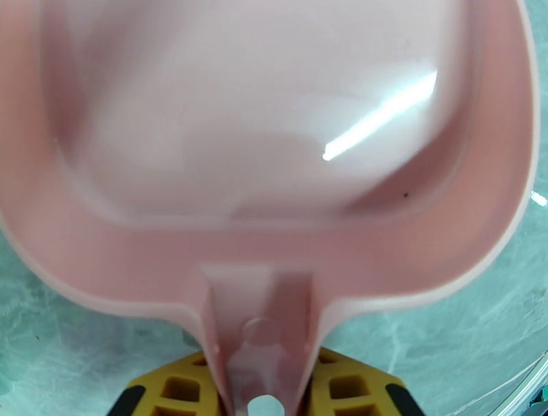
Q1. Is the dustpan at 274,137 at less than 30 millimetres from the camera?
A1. no

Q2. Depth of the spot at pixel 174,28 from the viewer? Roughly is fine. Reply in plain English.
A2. It's roughly 62 millimetres from the lens.

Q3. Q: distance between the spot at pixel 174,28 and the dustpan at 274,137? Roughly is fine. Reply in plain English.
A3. approx 42 millimetres

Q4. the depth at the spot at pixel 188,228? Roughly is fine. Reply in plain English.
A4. Roughly 77 millimetres from the viewpoint.

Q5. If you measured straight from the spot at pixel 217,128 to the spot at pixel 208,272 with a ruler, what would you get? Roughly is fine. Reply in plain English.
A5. About 36 millimetres apart.

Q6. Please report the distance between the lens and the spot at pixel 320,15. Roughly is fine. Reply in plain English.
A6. Looks like 63 millimetres.

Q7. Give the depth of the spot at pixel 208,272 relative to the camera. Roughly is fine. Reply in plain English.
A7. I'd say 61 millimetres.

